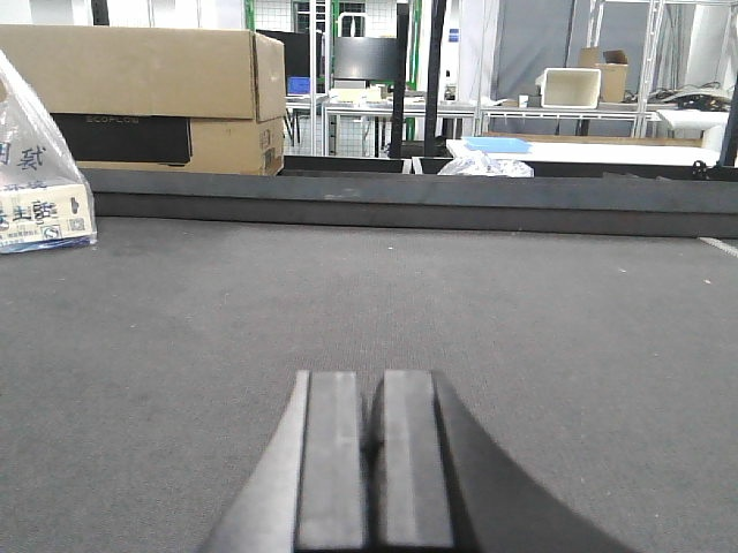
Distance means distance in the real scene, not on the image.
The straight-line distance between pixel x=330, y=380 and pixel x=202, y=128 is 86.6 centimetres.
The depth offset of pixel x=287, y=353 relative to pixel x=113, y=516 is 18.4 centimetres.
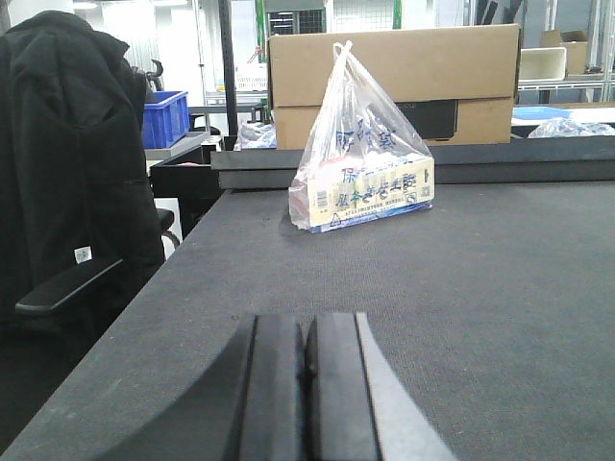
The straight-line distance between the large cardboard box at x=393, y=82 and the blue crate at x=164, y=118 is 86.1 centimetres.
The depth offset of pixel x=506, y=174 relative to pixel x=493, y=441 is 59.7 centimetres.
